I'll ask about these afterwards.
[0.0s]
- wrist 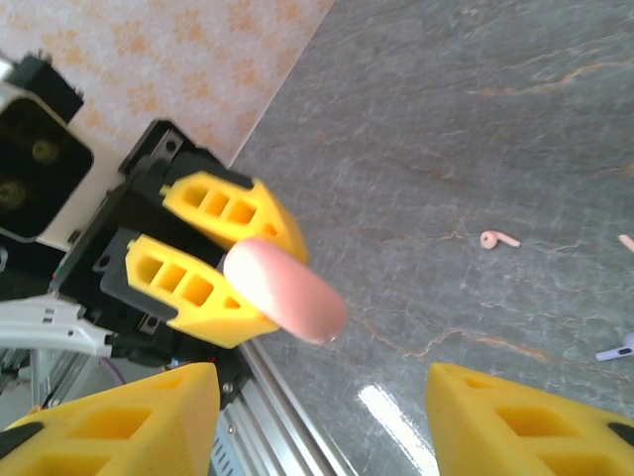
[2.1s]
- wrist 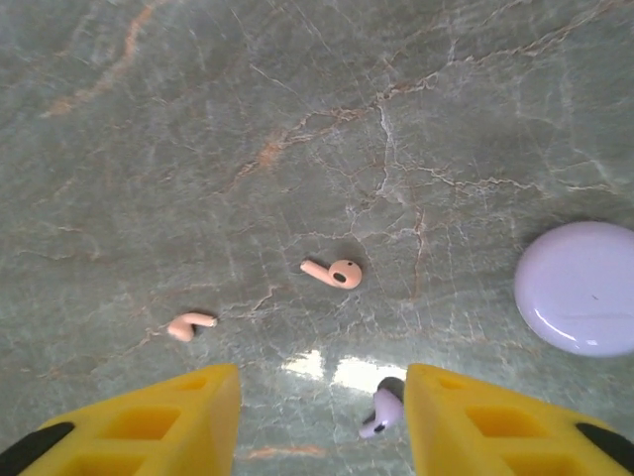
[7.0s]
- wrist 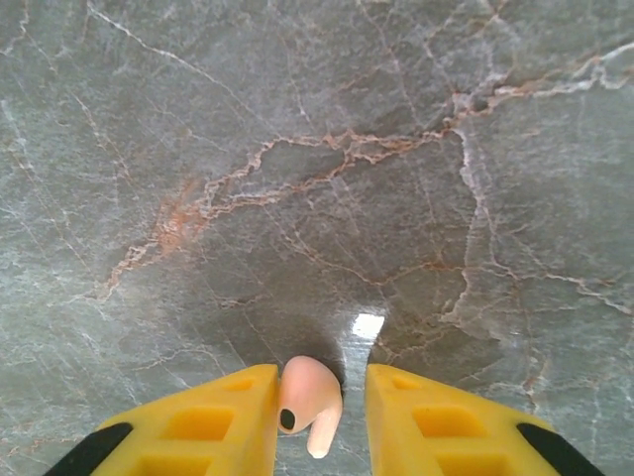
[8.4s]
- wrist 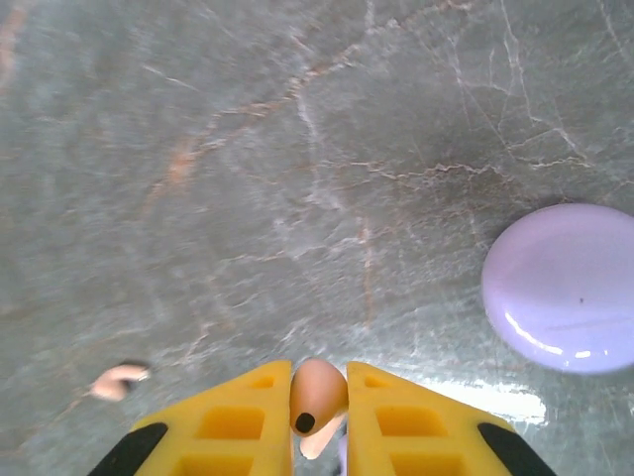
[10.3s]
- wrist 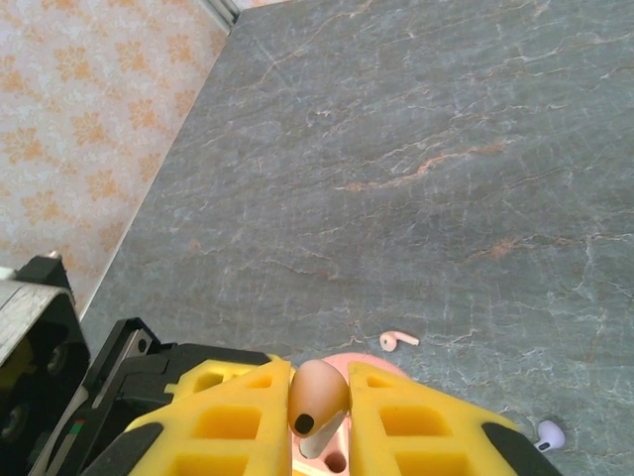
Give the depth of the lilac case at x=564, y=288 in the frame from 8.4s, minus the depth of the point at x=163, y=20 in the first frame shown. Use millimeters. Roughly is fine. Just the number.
-510
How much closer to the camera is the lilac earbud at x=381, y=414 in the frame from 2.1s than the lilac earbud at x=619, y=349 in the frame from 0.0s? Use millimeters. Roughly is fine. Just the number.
78
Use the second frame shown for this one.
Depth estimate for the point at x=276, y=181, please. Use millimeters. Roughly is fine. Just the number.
201
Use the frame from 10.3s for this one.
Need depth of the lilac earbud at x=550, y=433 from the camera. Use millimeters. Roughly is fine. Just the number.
254
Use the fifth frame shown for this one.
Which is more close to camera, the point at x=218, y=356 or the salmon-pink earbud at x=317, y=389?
salmon-pink earbud at x=317, y=389
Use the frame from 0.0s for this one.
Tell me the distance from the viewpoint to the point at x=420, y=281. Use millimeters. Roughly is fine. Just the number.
389
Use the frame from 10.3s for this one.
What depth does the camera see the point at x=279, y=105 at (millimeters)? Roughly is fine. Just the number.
546
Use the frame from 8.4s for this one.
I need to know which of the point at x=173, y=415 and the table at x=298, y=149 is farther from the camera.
table at x=298, y=149
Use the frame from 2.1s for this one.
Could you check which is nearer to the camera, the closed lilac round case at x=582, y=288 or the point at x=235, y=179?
closed lilac round case at x=582, y=288
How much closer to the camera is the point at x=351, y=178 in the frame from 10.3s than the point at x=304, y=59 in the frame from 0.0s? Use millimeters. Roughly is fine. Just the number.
240
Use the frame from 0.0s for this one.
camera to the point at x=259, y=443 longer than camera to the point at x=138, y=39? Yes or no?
No.
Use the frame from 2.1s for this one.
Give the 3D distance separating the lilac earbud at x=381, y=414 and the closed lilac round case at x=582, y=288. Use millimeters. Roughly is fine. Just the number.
105
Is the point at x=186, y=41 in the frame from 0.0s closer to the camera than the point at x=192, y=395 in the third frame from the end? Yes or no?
No.
